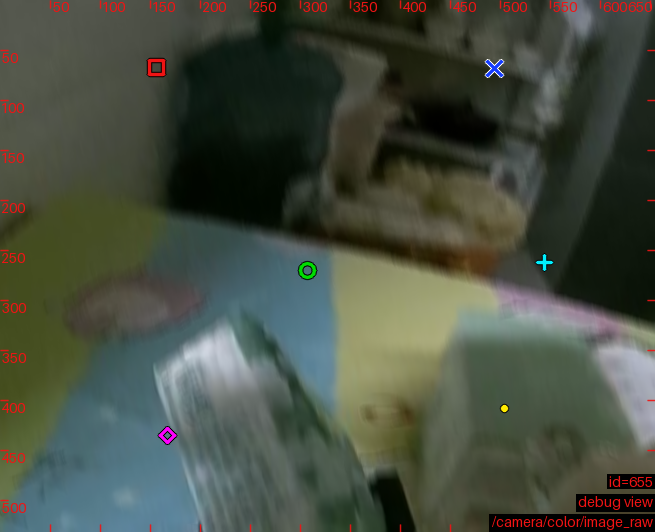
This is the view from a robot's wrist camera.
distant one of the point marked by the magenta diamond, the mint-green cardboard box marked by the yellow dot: The point marked by the magenta diamond.
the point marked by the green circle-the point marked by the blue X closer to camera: The point marked by the green circle.
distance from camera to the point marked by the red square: 2.4 feet.
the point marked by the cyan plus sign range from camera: 6.9 feet.
